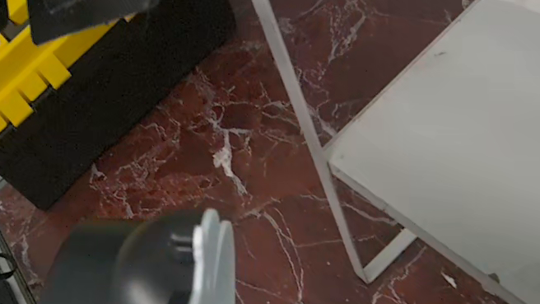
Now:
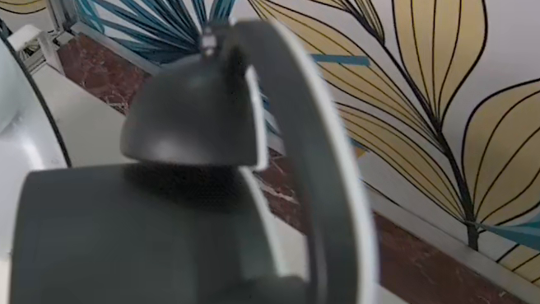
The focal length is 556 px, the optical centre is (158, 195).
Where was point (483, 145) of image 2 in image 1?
out of view
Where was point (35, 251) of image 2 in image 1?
moved
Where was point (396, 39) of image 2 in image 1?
out of view
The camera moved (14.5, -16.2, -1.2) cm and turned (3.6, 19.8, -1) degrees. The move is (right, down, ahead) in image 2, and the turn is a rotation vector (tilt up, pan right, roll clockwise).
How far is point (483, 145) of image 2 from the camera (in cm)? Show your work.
Match in image 1: out of view, so can't triangulate
Estimated depth ≈ 49.7 cm
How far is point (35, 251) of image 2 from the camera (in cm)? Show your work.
Match in image 1: it moved, so can't triangulate
Estimated depth ≈ 8.2 cm
